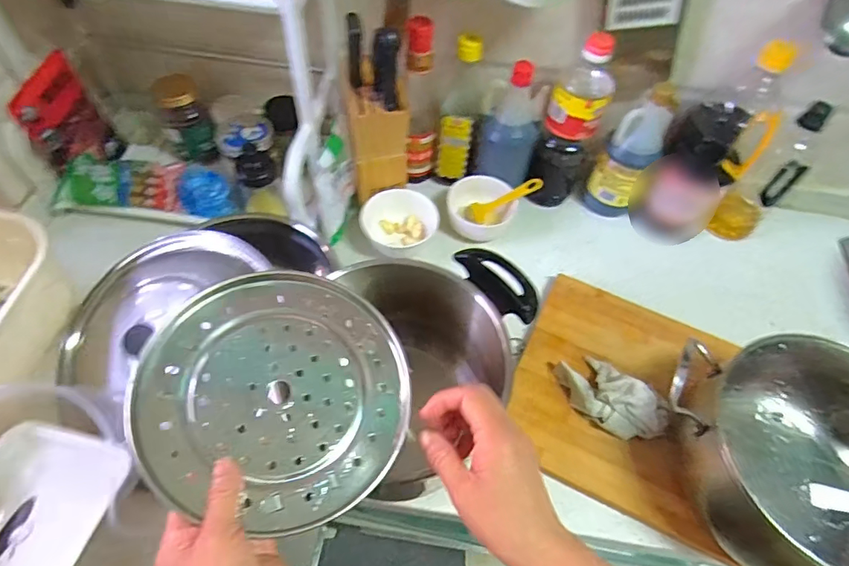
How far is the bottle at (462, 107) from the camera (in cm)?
75.4
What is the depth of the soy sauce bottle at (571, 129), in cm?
72.4
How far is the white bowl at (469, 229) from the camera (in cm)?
75.6
